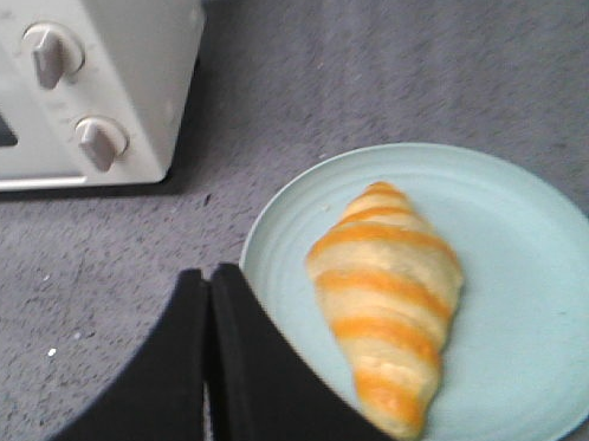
| true width of the golden-yellow ridged bread (centimeters) | 7.4 |
| the golden-yellow ridged bread length (centimeters) | 11.5 |
| line length the golden-yellow ridged bread at (384, 274) to the pale blue plate at (513, 393) (centimeters) | 8.3 |
